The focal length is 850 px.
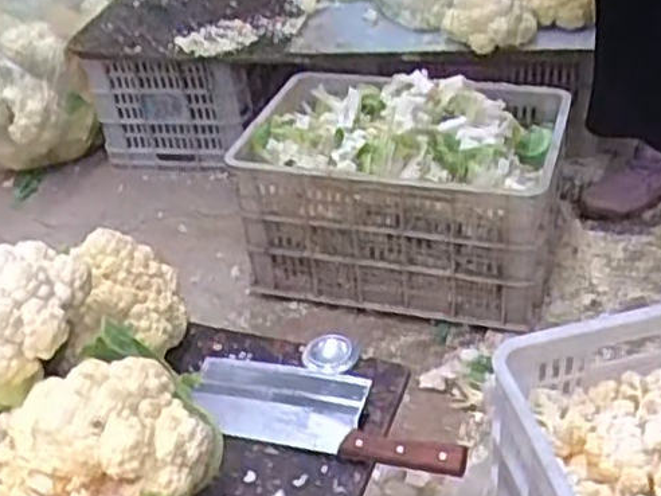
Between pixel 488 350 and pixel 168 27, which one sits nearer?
pixel 488 350

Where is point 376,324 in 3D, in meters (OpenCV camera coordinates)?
(0.081, 0.133, 1.481)

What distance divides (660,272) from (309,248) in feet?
2.095

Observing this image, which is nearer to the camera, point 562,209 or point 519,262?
point 519,262

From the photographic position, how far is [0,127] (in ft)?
6.226

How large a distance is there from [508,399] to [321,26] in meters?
1.184

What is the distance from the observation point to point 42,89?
1920 millimetres

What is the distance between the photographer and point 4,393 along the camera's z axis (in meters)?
0.809

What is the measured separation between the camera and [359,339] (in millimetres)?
1494

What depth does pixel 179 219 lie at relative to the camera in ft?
6.158

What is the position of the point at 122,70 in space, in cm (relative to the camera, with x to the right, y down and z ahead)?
(-46.7, -40.0, 193.6)

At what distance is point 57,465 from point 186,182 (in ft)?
4.259

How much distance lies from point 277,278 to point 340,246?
16.1cm

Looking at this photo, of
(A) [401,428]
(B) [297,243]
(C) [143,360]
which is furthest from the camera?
(B) [297,243]

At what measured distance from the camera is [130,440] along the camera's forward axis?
744mm

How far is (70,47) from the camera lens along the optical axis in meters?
1.940

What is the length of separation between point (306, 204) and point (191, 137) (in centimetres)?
67.5

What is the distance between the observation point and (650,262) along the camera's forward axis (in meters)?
1.553

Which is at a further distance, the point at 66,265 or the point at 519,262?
the point at 519,262

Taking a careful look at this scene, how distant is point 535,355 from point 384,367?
180mm

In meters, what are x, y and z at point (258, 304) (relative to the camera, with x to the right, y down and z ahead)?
(-0.131, 0.103, 1.564)

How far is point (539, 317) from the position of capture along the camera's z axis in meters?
1.428

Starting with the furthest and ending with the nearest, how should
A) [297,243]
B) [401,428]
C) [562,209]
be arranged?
[562,209]
[297,243]
[401,428]
